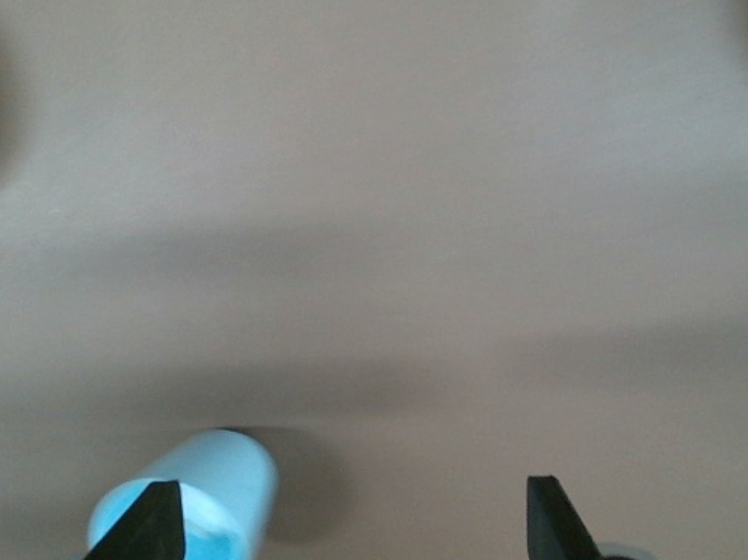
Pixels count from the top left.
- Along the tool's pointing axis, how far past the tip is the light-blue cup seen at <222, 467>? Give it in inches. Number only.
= 5.8
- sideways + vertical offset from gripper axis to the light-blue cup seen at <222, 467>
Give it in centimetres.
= 8.2 left, 6.4 down
